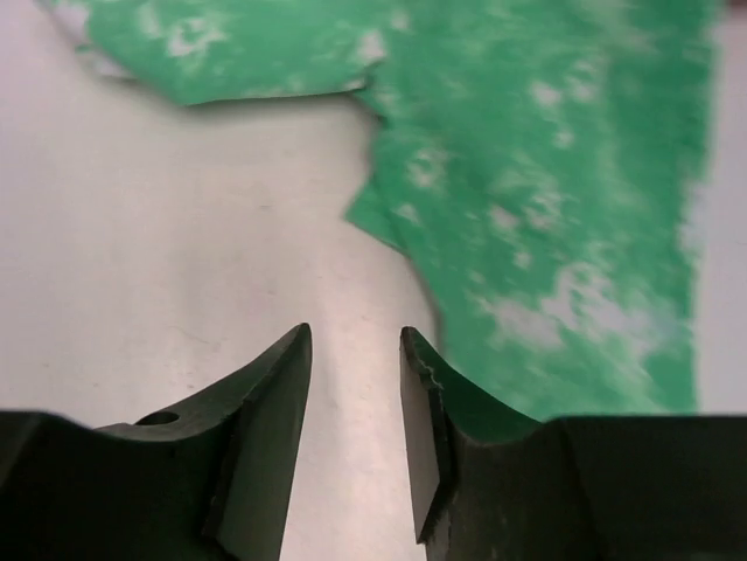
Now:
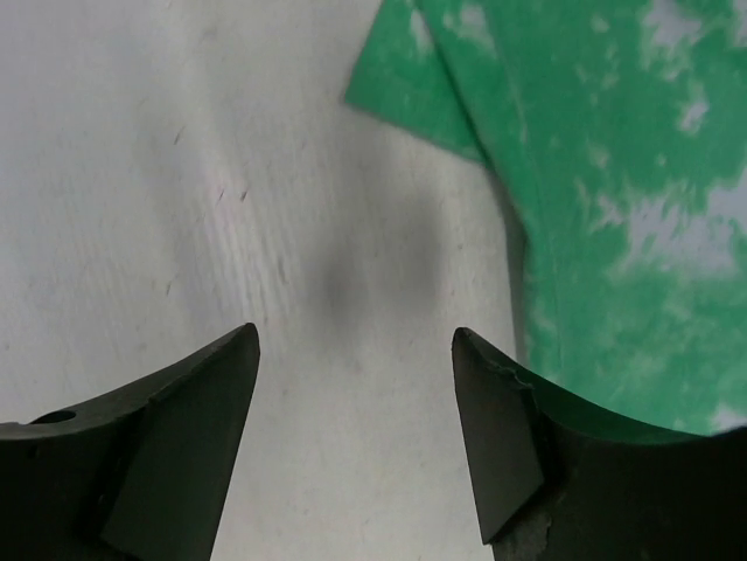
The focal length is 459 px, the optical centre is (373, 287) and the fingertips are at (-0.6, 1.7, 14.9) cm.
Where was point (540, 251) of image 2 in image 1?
[450, 325]
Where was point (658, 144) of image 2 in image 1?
[507, 271]
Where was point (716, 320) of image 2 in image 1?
[558, 376]
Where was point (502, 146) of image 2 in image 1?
[425, 266]
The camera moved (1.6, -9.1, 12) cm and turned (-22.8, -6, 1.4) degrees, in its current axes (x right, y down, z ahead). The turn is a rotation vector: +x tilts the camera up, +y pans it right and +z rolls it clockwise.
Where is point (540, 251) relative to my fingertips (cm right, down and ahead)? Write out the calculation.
Match in image 1: (450, 325)
Lens distortion: small
Corrected for the turn = (450, 325) rotated by (22.8, 6, -1.4) degrees = (505, 133)
Disparity in y = 133 − 251 = -118 px
Pixels from centre = 133 − 287 = -154 px
Depth = (focal length × move down − pixels from centre × move ahead) / disparity = (459 × (-9.1) − (-154) × 12) / (-118) = (-4176.9 − (-1848)) / (-118) = -2328.9 / (-118) = 19.7 cm
Right of the camera = (x − centre x) × depth / focal length = (540 − 373) × 19.7 / 459 = 7.2 cm
Down from the camera = (y − centre y) × depth / focal length = (251 − 287) × 19.7 / 459 = -1.5 cm
Offset = (right, down, depth) − fingertips = (7.2, -1.5, 19.7) − (-0.6, 1.7, 14.9) = (7.8, -3.2, 4.8) cm
Would closing now pinch that exact spot? no
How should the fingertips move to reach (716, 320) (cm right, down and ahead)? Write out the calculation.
Match in image 1: (558, 376)
Lens distortion: small
Corrected for the turn = (558, 376) rotated by (22.8, 6, -1.4) degrees = (618, 185)
Disparity in y = 185 − 320 = -135 px
Pixels from centre = 185 − 287 = -102 px
Depth = (focal length × move down − pixels from centre × move ahead) / disparity = (459 × (-9.1) − (-102) × 12) / (-135) = (-4176.9 − (-1224)) / (-135) = -2952.9 / (-135) = 21.9 cm
Right of the camera ≈ 16.6 cm
Down from the camera ≈ 1.6 cm
Offset = (right, down, depth) − fingertips = (16.6, 1.6, 21.9) − (-0.6, 1.7, 14.9) = (17.2, -0.1, 7.0) cm
Would closing now pinch that exact spot? no
